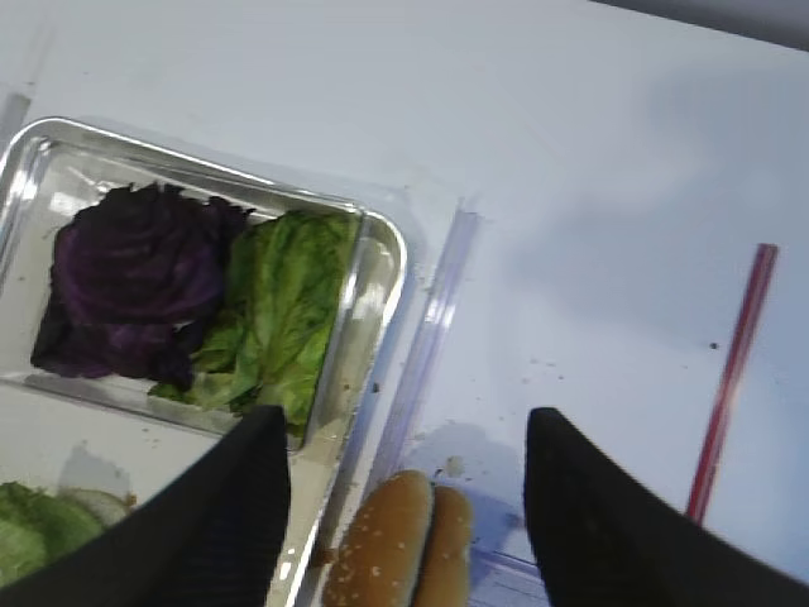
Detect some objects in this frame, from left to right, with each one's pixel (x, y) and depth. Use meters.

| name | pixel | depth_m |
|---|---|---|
| green lettuce | [38, 529] | 0.314 |
| metal tray | [53, 168] | 0.397 |
| purple cabbage | [138, 277] | 0.328 |
| green lettuce | [268, 342] | 0.339 |
| brown bread bun | [379, 554] | 0.265 |
| clear plastic strip | [426, 345] | 0.365 |
| brown bread bun | [444, 579] | 0.263 |
| red stick | [761, 273] | 0.358 |

